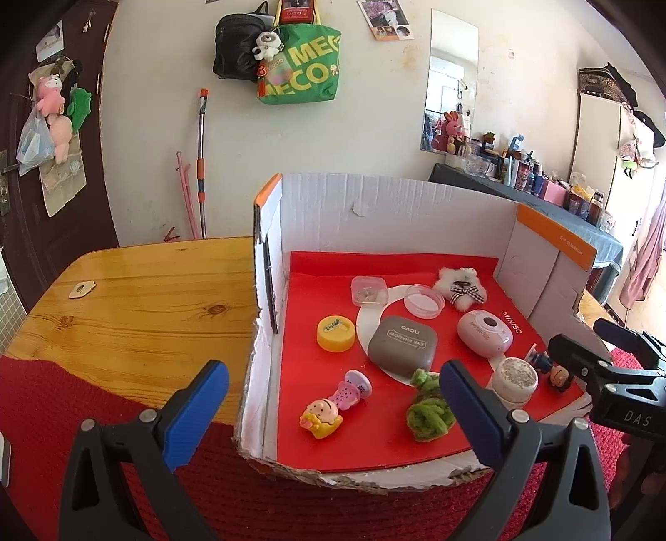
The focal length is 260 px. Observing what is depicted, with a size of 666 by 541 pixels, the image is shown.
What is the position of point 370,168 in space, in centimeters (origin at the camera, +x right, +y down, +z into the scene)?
(17.9, -58.0, 113.1)

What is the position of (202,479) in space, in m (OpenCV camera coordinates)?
(-0.074, 0.108, 0.100)

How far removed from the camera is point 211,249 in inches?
12.76

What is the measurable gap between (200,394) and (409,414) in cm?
10.4

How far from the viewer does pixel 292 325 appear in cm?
20.7

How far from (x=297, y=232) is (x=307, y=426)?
0.585ft

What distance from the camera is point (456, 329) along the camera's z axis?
213 millimetres

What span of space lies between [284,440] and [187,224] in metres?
1.348

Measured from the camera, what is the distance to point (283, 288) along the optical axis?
0.245m

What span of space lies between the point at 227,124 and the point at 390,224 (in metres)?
1.094

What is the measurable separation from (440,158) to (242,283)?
1.261 metres

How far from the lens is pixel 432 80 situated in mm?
859

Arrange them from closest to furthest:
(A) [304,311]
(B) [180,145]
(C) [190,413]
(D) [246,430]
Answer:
(C) [190,413], (D) [246,430], (A) [304,311], (B) [180,145]

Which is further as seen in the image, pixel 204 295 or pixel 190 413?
pixel 204 295

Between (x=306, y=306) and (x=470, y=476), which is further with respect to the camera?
(x=306, y=306)

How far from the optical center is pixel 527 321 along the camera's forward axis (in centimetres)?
21.9

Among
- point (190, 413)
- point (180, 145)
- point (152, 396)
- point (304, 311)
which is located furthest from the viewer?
point (180, 145)

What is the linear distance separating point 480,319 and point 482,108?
1.404m

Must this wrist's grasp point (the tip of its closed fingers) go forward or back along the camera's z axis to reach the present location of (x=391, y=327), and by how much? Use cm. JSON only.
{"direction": "forward", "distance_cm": 5.6}

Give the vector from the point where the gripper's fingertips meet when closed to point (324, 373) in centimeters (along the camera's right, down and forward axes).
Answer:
(-0.6, 2.4, 3.9)

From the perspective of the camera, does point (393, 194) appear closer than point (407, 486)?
No

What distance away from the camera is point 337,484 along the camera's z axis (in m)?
0.078

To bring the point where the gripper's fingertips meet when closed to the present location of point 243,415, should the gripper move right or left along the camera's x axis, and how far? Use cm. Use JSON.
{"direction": "left", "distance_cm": 3.8}

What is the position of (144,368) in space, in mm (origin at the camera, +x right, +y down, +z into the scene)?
(-154, 65, 159)

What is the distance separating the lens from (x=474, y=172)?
0.995 metres

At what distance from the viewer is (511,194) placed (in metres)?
0.752

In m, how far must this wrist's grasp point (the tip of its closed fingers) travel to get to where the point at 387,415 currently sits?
0.058
